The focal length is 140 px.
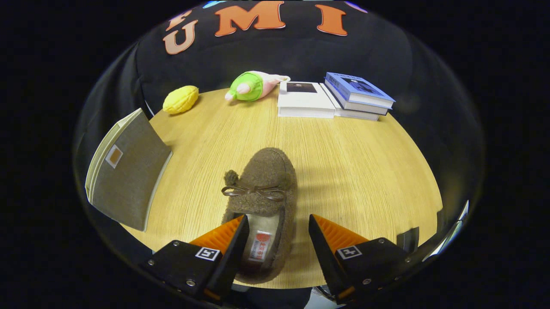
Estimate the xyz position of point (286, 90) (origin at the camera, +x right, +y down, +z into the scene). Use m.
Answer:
(0.026, -0.273, 0.430)

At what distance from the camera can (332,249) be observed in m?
0.078

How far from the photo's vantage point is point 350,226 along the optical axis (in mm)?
188

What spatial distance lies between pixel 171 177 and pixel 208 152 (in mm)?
124

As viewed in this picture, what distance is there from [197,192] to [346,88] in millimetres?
461

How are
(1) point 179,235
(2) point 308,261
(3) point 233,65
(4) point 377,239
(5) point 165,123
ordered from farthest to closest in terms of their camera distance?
(3) point 233,65 → (5) point 165,123 → (1) point 179,235 → (2) point 308,261 → (4) point 377,239

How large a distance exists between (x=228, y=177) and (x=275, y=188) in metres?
0.065

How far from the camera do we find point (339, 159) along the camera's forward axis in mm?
281

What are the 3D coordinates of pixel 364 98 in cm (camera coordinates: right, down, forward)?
(23.1, -19.2, 29.3)

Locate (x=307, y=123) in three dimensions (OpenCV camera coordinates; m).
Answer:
(0.076, -0.110, 0.358)

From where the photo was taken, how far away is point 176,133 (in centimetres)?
39.2

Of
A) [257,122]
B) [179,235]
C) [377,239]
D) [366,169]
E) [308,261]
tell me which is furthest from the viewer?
[257,122]

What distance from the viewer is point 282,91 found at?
16.85 inches

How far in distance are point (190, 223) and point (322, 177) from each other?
274 millimetres

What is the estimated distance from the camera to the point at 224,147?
324mm

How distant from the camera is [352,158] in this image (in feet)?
0.922

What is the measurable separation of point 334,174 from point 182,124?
1.745 feet

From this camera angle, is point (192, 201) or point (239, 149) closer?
point (192, 201)

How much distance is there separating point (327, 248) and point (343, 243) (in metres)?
0.015

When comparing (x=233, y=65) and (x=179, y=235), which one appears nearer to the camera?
(x=179, y=235)

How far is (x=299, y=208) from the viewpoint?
0.219 metres

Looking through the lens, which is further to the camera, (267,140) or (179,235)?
(267,140)

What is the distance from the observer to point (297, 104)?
0.360m
